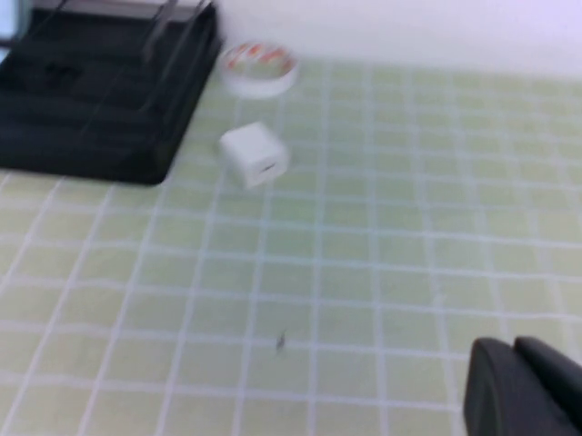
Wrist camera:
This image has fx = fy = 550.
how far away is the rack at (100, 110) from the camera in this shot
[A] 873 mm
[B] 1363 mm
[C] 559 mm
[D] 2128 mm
C
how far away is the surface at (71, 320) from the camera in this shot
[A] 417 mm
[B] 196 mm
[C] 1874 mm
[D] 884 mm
A
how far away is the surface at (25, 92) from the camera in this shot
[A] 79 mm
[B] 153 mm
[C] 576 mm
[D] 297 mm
C
